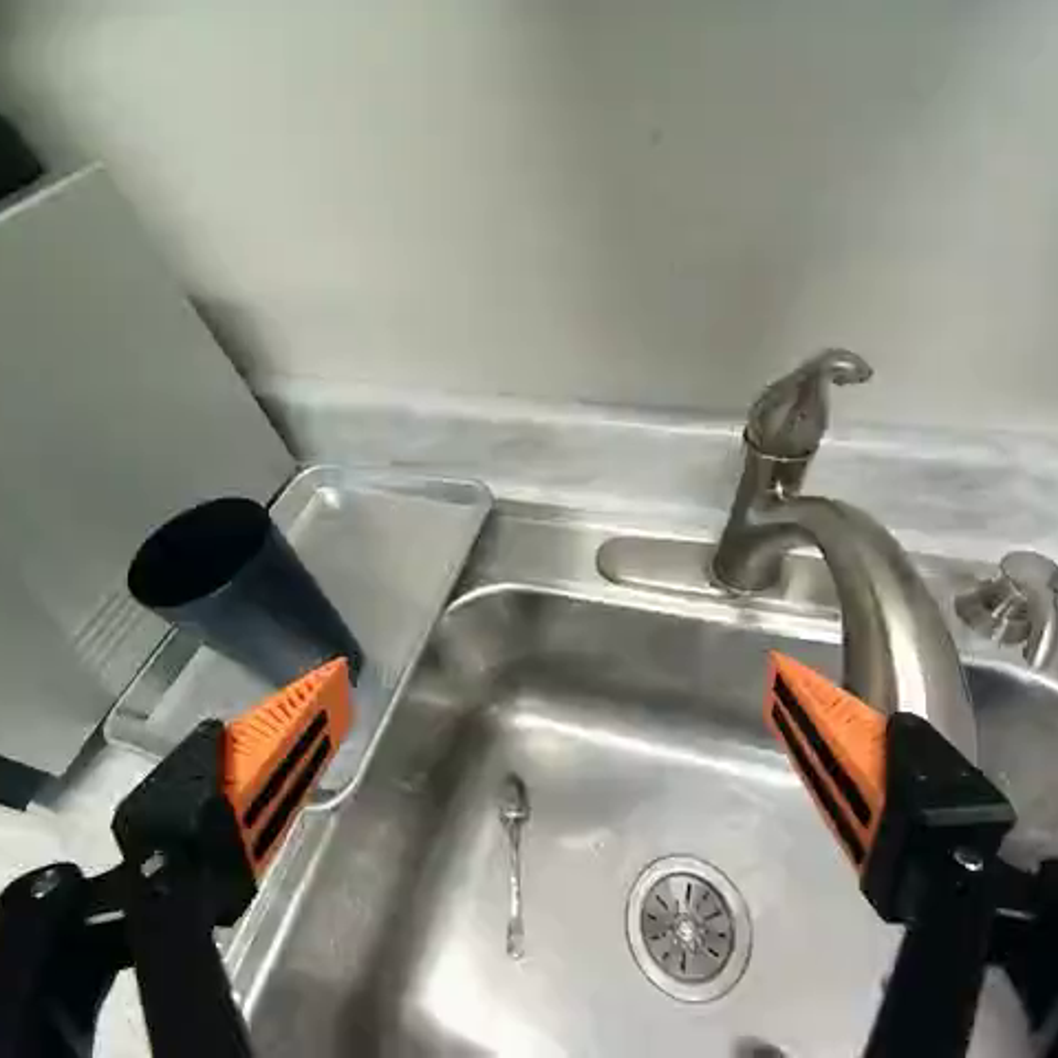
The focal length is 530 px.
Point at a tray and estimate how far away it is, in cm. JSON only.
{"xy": [419, 497], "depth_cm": 57.4}
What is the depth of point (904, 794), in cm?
11.2
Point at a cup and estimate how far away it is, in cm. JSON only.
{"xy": [250, 591], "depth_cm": 31.9}
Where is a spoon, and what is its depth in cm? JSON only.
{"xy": [514, 862], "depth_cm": 53.7}
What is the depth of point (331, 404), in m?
0.556
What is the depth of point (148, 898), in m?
0.097
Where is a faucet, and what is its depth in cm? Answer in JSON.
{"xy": [884, 598], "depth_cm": 22.1}
